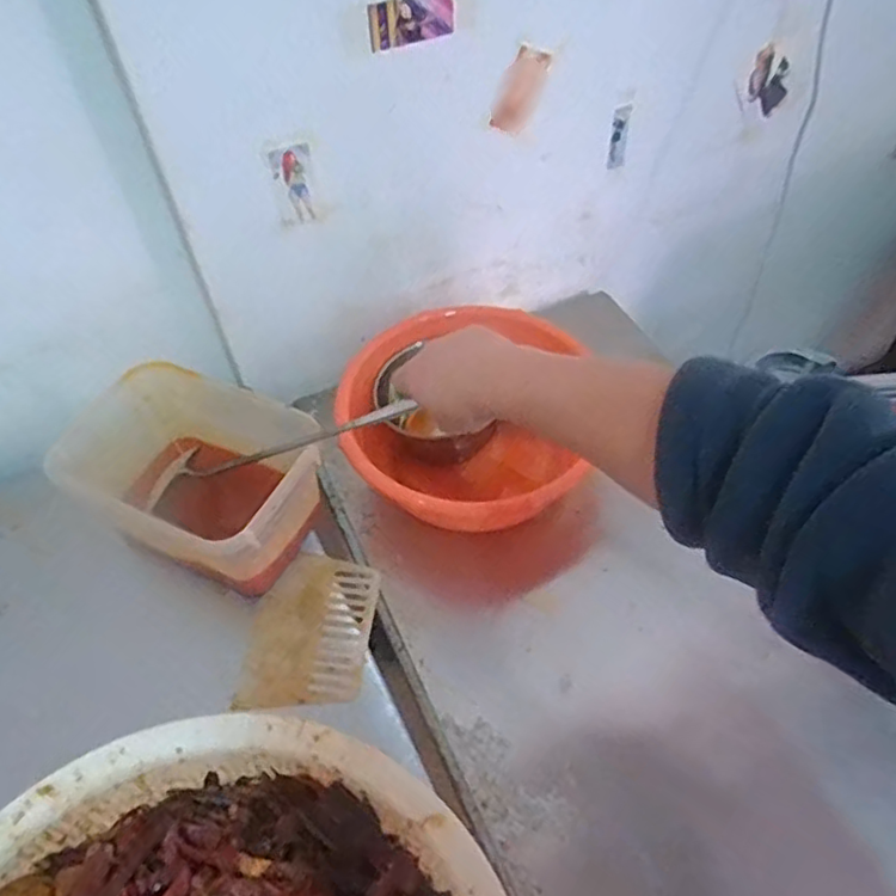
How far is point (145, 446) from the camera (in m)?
0.68
